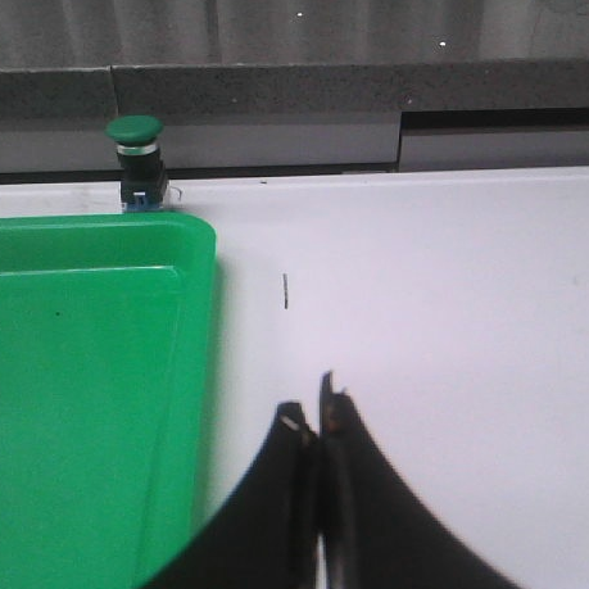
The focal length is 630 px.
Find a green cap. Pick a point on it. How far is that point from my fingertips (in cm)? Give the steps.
Where the fingertips would meet: pixel (321, 448), depth ≈ 11.7 cm
Green cap: pixel (134, 128), depth ≈ 43.0 cm
Ahead = object depth − fingertip depth = 43.0 − 11.7 = 31.3 cm
Right of the fingertips ≈ -11.9 cm
Down from the fingertips ≈ -13.1 cm
Total distance = √(ahead² + right² + down²) = √(31.3² + (-11.9)² + (-13.1)²) = 36.0 cm
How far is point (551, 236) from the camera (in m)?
0.454
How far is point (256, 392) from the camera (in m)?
0.322
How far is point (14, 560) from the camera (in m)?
0.245
